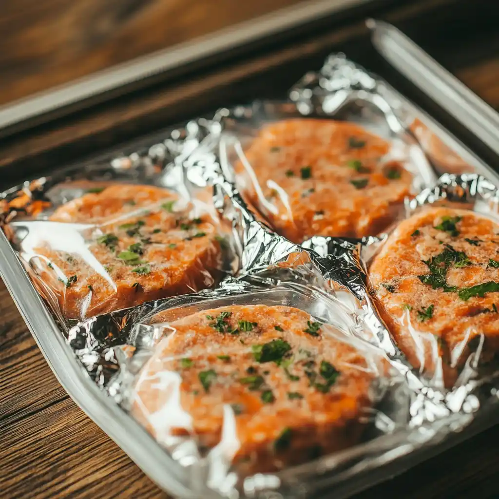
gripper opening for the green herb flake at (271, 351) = 1 centimeter
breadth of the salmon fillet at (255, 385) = 9 centimeters
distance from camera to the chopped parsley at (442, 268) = 36 centimeters
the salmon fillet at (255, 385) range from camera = 32 centimeters
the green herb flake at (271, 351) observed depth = 33 centimeters
